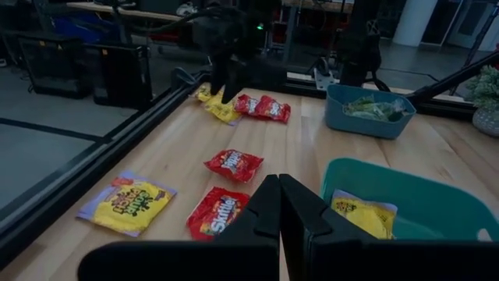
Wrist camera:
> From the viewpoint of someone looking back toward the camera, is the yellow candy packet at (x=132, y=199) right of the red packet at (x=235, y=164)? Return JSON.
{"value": "yes"}
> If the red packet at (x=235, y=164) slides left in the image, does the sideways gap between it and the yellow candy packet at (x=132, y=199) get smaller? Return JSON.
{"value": "yes"}
